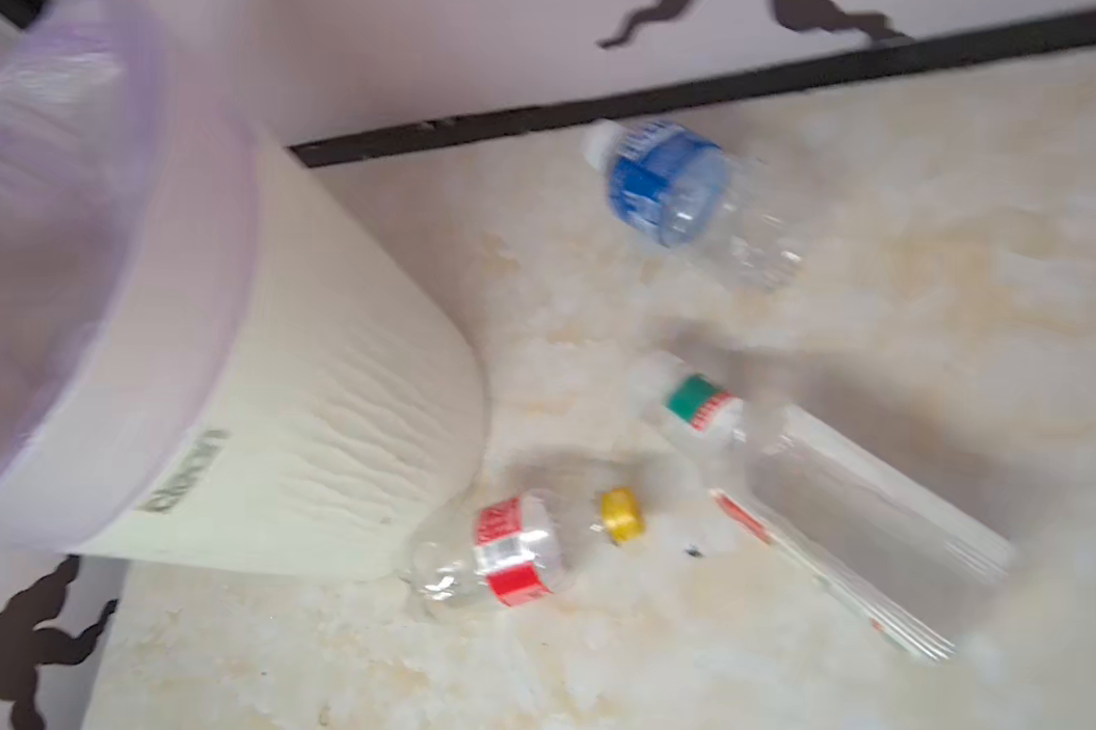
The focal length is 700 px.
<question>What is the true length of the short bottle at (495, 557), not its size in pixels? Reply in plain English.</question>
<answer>Around 15.4 cm long.</answer>
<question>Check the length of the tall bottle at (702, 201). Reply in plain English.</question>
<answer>Around 15.8 cm long.</answer>
